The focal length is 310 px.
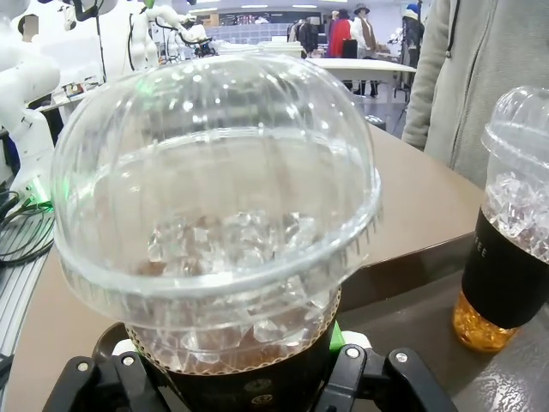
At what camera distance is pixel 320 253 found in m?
0.080

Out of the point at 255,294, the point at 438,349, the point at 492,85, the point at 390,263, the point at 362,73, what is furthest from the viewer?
the point at 362,73

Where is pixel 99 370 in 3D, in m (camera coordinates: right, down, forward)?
(-0.063, 0.057, 0.090)

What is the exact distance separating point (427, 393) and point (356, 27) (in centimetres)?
567.1

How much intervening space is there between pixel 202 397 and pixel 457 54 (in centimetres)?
61.8

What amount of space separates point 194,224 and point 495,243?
160mm

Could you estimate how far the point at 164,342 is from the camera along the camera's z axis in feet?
0.277

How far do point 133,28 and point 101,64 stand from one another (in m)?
0.397

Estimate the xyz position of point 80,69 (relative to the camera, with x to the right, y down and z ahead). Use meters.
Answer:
(-1.496, -1.109, 1.876)

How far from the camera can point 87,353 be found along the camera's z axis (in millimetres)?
197

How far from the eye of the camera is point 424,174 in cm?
43.0

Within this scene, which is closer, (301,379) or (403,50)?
(301,379)

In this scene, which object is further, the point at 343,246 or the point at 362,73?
the point at 362,73

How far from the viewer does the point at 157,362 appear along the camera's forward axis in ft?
0.279

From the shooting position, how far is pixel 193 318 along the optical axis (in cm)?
7.4

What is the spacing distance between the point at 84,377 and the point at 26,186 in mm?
827

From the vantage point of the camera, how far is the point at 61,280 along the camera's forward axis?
0.878 feet

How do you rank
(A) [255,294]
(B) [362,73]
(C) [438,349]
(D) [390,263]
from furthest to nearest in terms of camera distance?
(B) [362,73], (D) [390,263], (C) [438,349], (A) [255,294]

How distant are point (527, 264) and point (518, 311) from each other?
37mm

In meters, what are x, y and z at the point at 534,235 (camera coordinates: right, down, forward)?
(0.135, 0.011, 0.121)

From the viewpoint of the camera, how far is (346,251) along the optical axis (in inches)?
3.30

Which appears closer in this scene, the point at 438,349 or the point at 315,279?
the point at 315,279

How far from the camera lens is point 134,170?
0.270ft
